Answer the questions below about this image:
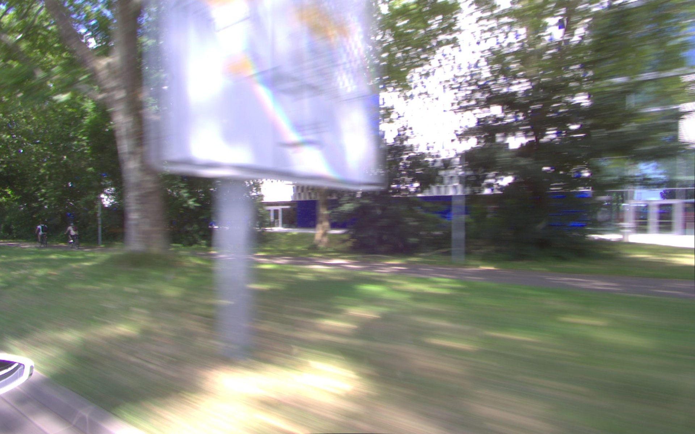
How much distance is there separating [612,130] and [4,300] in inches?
765

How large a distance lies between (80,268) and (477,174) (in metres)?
13.7

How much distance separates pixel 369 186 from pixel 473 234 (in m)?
13.5

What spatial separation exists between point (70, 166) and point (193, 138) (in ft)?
126

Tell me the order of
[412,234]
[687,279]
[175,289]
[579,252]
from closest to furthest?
[175,289]
[687,279]
[579,252]
[412,234]

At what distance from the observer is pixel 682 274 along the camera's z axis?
34.0 ft

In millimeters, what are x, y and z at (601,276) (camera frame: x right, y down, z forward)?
(7350, 1472, 10289)

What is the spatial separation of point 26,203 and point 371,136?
4572cm

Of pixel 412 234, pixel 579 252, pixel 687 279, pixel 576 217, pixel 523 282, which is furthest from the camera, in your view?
pixel 412 234

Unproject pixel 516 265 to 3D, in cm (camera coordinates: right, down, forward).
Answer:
(612, 147, 1292)

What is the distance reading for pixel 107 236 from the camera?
31.8 m

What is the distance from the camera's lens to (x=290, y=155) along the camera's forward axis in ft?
13.3

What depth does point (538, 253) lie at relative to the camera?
47.6 ft

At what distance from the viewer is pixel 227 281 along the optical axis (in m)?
7.09

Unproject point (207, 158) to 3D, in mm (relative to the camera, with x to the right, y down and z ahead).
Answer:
(-1272, -570, 3220)

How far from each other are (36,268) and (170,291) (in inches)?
193

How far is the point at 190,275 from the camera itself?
25.8ft

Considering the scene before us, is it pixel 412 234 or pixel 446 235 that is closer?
pixel 412 234

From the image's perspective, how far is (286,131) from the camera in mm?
4038

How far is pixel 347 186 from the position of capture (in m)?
4.96

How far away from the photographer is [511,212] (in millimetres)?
15768

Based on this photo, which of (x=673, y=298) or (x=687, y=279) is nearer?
(x=673, y=298)

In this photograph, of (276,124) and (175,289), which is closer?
(276,124)
